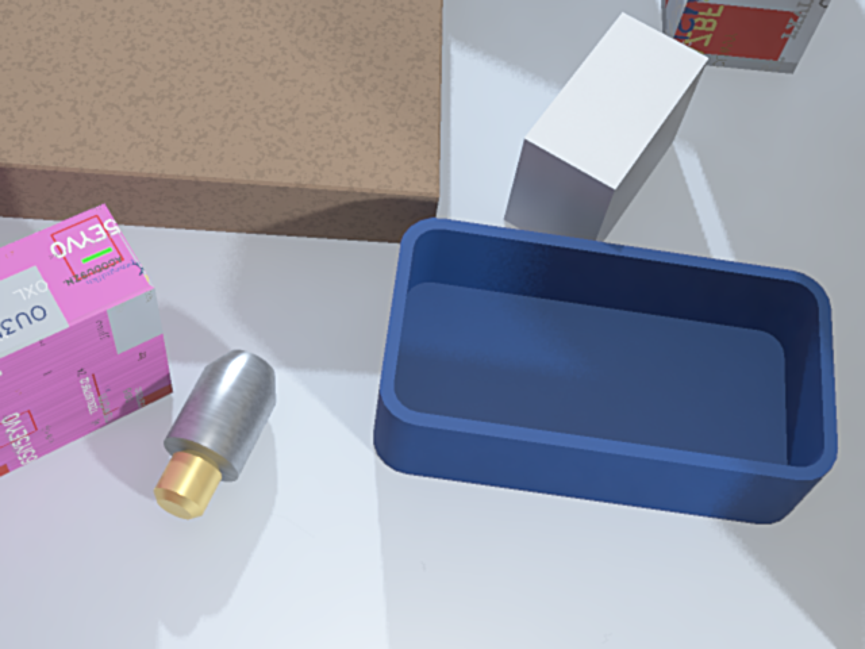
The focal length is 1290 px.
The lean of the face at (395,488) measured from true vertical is 90°.
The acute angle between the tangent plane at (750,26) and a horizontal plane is 90°.
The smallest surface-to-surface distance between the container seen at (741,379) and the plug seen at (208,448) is 0.025 m.
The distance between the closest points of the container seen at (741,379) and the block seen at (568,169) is 0.011 m.
